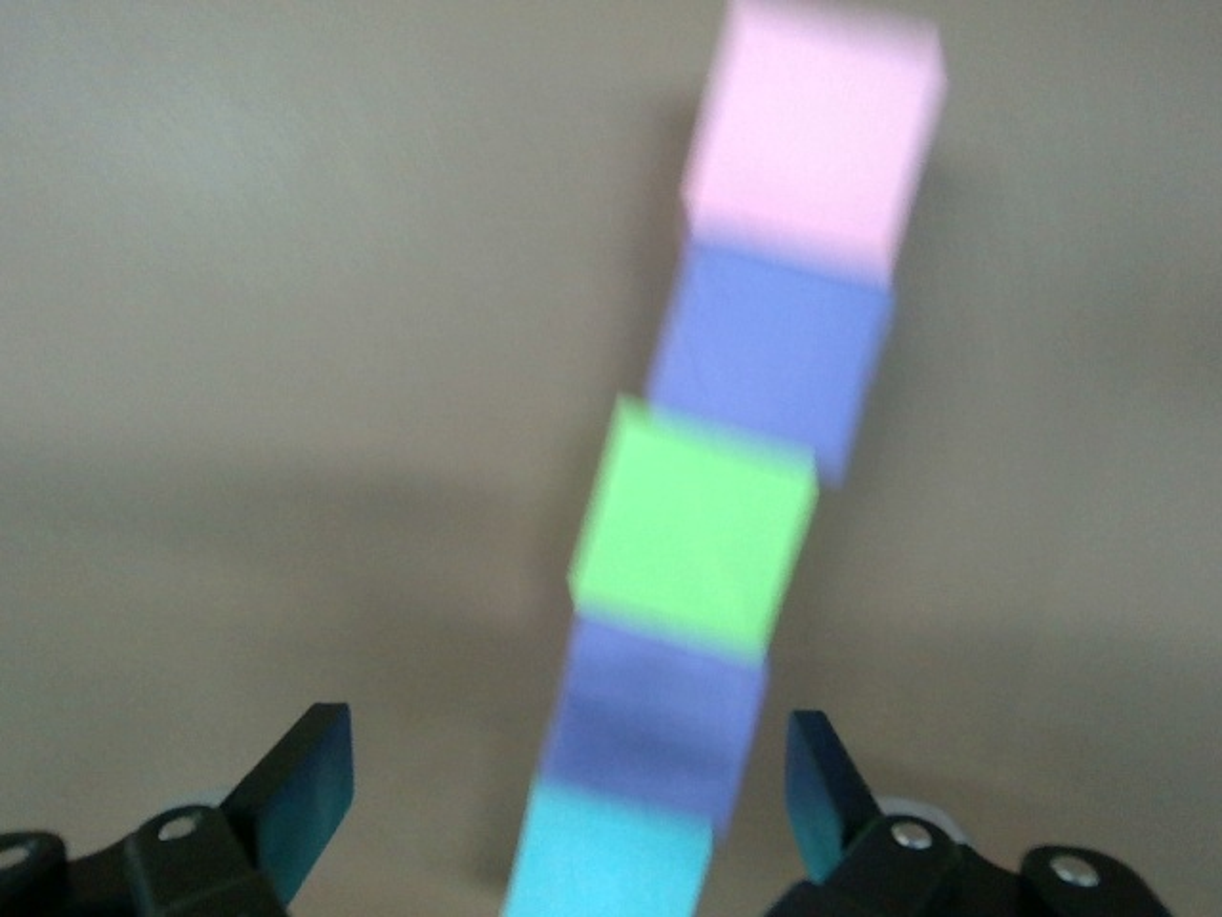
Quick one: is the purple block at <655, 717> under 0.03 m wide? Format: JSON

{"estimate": false}

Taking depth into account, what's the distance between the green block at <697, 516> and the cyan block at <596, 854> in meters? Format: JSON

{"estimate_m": 0.113}

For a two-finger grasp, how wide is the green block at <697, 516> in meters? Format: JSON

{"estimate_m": 0.062}

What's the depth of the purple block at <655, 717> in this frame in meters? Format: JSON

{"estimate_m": 0.226}

